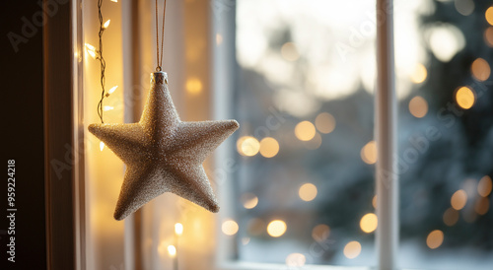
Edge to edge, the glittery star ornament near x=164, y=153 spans 10.3 centimeters.
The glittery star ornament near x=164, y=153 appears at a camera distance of 32.3 centimeters.
